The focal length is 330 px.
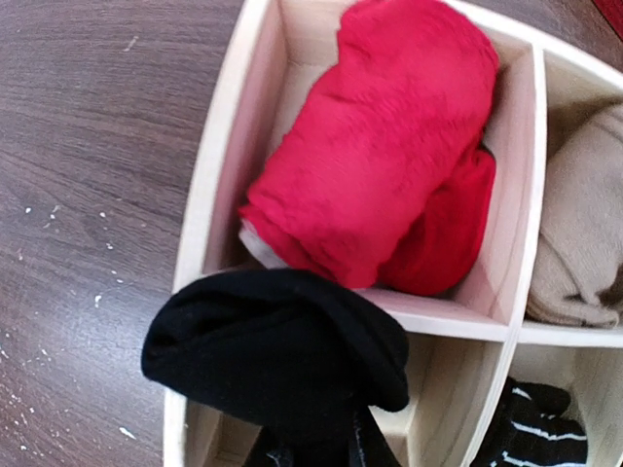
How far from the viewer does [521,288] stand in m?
0.077

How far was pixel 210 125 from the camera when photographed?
76 millimetres

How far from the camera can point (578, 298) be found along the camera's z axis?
0.272 ft

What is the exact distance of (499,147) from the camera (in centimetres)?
9.3

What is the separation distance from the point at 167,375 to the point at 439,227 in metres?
0.083

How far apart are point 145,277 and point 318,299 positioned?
0.093 metres

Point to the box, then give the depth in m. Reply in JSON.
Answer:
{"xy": [209, 195], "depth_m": 0.075}

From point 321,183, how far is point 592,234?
0.290ft

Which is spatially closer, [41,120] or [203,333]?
[203,333]

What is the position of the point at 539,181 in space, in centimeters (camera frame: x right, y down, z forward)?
(6.2, -1.4, 7.7)

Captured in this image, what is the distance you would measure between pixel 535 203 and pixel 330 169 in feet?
0.187

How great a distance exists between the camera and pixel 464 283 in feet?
0.340

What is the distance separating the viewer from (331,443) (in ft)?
0.216

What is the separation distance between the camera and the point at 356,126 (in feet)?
0.247

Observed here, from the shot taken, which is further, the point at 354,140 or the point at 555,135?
the point at 555,135

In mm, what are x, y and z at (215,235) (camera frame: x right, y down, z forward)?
(-25, 1, 80)

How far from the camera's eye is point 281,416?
0.065 m

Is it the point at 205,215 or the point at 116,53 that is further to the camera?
the point at 116,53
